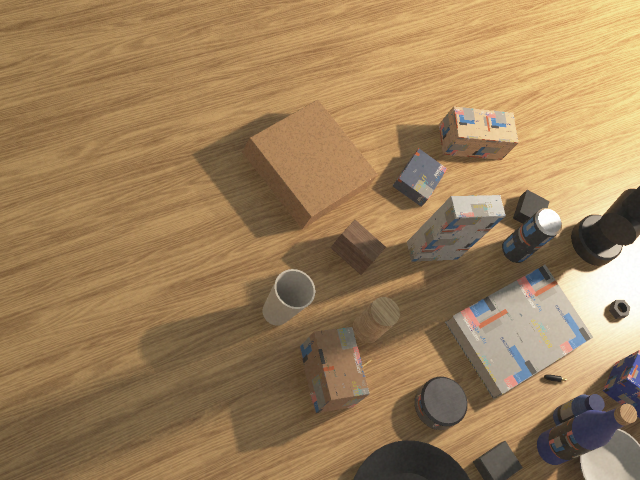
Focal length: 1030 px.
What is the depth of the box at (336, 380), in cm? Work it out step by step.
Actual size ≈ 12.9 cm
Endpoints: (324, 330), (343, 408)
Apparent size = sqrt((343 - 324)^2 + (408 - 330)^2) = 80 px
Depth = focal length * actual size / apparent size = 1030 * 12.9 / 80 = 166.1 cm
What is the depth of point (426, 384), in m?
1.719
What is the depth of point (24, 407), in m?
1.529
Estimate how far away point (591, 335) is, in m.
1.865
